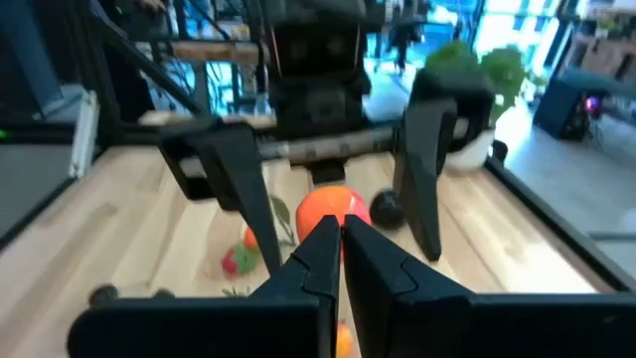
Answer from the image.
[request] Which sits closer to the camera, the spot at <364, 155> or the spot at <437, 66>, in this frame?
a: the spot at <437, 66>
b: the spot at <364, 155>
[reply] b
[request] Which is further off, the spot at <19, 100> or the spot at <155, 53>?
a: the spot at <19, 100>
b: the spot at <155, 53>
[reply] a
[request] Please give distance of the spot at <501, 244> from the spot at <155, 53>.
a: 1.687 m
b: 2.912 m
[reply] a
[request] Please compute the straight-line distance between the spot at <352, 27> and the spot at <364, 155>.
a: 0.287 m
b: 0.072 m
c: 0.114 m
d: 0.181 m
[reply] b
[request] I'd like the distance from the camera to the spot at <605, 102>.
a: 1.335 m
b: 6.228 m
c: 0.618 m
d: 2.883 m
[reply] d
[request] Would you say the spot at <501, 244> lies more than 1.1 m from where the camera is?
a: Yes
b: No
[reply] b
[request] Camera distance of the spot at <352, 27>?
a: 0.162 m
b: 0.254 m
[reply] a
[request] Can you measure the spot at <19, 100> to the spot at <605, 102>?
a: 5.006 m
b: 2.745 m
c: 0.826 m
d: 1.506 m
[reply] a
